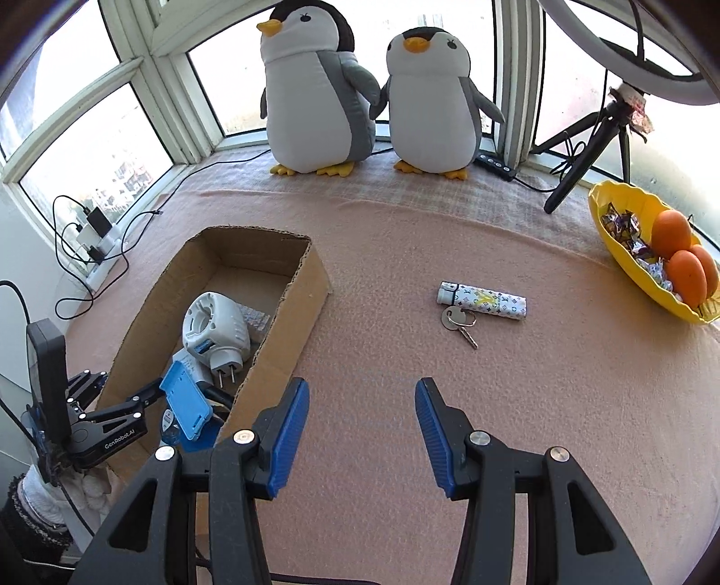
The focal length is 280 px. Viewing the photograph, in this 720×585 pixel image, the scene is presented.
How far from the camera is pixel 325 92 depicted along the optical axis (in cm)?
28.2

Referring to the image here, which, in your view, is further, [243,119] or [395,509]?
[243,119]

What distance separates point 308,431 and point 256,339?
0.316 ft

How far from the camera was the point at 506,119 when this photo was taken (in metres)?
0.28

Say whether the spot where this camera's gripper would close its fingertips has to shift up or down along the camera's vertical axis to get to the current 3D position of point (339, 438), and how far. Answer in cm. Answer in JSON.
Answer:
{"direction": "down", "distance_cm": 5.9}

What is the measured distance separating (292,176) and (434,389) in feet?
1.36

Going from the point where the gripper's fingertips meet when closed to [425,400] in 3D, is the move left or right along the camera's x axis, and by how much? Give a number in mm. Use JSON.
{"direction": "right", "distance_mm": 23}

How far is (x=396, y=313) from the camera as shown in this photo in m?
0.24

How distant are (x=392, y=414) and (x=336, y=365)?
0.201ft

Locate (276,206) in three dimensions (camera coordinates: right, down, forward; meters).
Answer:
(-0.119, -0.149, 0.361)

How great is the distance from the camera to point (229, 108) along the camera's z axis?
474 millimetres

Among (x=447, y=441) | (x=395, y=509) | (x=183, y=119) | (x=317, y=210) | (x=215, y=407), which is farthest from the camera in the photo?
(x=183, y=119)

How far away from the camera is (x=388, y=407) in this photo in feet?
0.67

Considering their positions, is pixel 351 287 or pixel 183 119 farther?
pixel 183 119

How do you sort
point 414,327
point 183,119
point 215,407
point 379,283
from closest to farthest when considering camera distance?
point 215,407, point 414,327, point 379,283, point 183,119

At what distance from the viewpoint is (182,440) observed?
18.4 cm

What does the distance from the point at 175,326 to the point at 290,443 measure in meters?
0.26

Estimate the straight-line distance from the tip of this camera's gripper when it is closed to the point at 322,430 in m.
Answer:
0.10

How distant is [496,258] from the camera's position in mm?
255

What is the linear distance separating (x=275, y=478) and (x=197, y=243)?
0.29 m

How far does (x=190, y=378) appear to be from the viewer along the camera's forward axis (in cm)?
20.3

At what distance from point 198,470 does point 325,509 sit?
147 millimetres

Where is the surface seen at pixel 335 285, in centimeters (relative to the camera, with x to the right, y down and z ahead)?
(-2.4, -2.6, 26.9)

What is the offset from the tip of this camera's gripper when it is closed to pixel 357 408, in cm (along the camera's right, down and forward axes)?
(-0.4, 3.8, 7.7)

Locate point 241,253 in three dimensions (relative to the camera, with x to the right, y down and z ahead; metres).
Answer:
(-0.132, -0.065, 0.283)

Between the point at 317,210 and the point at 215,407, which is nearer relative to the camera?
the point at 215,407

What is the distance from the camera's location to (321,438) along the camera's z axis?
198mm
